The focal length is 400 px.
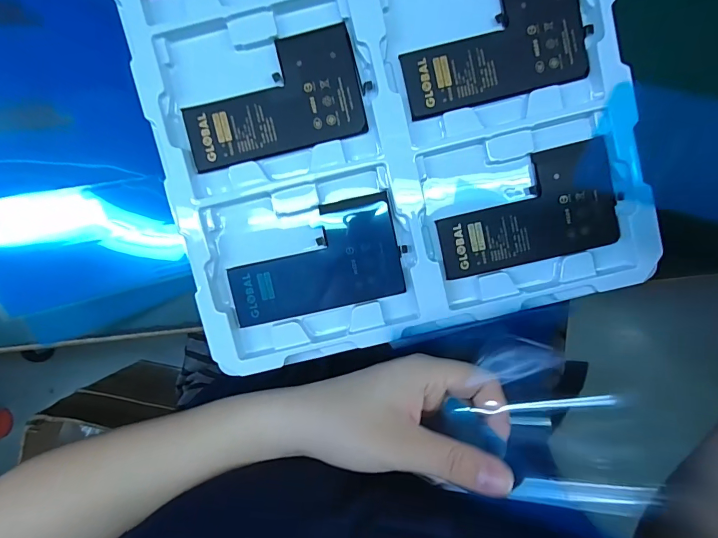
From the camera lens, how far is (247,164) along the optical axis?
0.807 ft

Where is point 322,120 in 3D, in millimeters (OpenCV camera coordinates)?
(-22, -90, 244)

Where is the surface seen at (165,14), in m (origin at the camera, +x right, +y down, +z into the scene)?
(-0.115, -0.151, 0.239)

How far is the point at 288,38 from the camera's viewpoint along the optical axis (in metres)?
0.241

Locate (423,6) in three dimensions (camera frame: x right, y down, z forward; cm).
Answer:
(3.9, -15.9, 24.3)

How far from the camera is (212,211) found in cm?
24.8

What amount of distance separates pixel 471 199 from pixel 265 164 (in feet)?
0.430

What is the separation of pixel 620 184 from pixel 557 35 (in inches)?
3.84

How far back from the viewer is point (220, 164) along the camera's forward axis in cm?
24.8

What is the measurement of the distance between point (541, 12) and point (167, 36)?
0.222 meters

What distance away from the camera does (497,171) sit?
0.825ft

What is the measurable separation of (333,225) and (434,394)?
0.116 metres

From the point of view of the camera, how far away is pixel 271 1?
9.23 inches

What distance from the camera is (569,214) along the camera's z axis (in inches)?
9.79

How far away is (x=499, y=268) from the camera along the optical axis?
25.3cm

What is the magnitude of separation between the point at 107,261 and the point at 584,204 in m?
0.301

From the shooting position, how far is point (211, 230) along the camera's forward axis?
25.0cm

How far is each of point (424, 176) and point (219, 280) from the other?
14.4 cm
